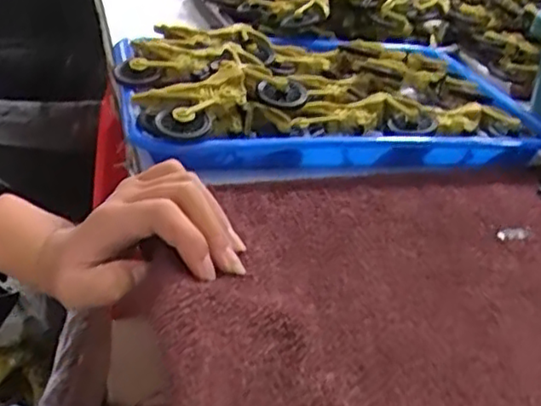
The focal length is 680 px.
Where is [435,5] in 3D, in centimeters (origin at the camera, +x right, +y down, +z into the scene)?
(19.6, -23.3, 79.9)

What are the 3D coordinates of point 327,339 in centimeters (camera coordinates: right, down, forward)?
(2.7, 6.4, 31.9)

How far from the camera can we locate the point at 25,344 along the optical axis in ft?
3.783

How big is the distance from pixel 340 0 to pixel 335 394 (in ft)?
1.693

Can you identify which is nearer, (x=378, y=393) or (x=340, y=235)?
(x=378, y=393)

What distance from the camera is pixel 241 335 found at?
1.036 feet

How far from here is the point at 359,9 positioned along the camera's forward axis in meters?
0.740

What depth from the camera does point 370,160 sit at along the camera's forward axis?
0.492 m

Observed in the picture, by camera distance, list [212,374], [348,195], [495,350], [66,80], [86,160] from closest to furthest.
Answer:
[212,374]
[495,350]
[348,195]
[86,160]
[66,80]

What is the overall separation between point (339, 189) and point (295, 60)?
0.215m

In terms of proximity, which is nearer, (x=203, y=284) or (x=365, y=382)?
(x=365, y=382)

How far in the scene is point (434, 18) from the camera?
79.0 cm

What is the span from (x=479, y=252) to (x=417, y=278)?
0.057 meters

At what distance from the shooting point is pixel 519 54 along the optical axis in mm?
708

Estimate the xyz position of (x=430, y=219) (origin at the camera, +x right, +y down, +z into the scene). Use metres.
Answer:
(0.101, 0.011, 0.427)

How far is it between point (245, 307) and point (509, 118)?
314 mm

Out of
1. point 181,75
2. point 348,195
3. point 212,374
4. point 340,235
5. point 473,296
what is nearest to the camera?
point 212,374

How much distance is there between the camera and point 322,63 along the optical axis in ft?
2.048

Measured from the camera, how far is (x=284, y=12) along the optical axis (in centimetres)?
69.2

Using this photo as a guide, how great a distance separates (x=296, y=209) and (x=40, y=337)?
851 millimetres

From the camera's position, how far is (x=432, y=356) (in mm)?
315

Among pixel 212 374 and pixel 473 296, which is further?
pixel 473 296

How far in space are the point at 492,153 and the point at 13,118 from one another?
4.379ft
